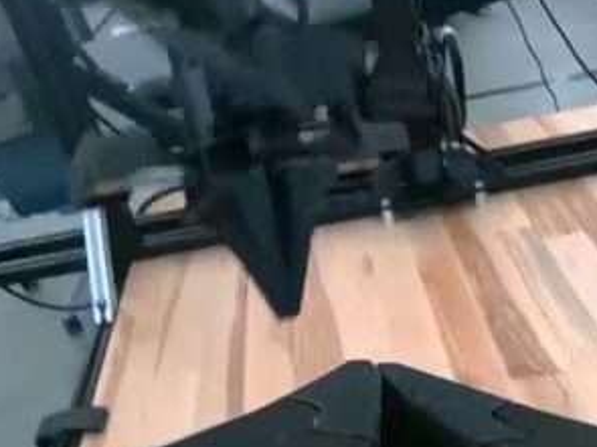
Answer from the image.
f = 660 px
Operator: I want the one farther from the camera, pixel column 183, row 75 or pixel column 49, row 71. Answer in a sentence.
Robot: Of pixel column 183, row 75 and pixel column 49, row 71, the more remote from the camera is pixel column 49, row 71.
Operator: Which would the camera see as farther away: pixel column 37, row 65 or pixel column 405, row 348? Answer in a sentence.
Robot: Measured from the camera, the farther of pixel column 37, row 65 and pixel column 405, row 348 is pixel column 37, row 65.
Operator: Pixel column 21, row 375 — depth? Answer in a sentence.
Robot: Measured from the camera, pixel column 21, row 375 is 2.015 metres away.
Operator: From where this photo was taken, how far away is pixel column 225, row 350? Answer in a sentence.
Robot: From where the picture was taken, pixel column 225, row 350 is about 0.618 metres away.
Operator: Report the depth value at pixel column 328, row 255. Answer in a sentence.
Robot: The estimated depth of pixel column 328, row 255 from the camera is 0.718 metres.
Operator: how far is pixel column 37, row 65 from pixel column 328, row 255 in real life
Answer in a sentence.
Robot: Taking depth into account, pixel column 328, row 255 and pixel column 37, row 65 are 0.349 metres apart.
Operator: How long would a straight line from pixel column 21, row 375 to pixel column 405, row 348 be? Answer in a sentence.
Robot: Pixel column 21, row 375 and pixel column 405, row 348 are 1.766 metres apart.
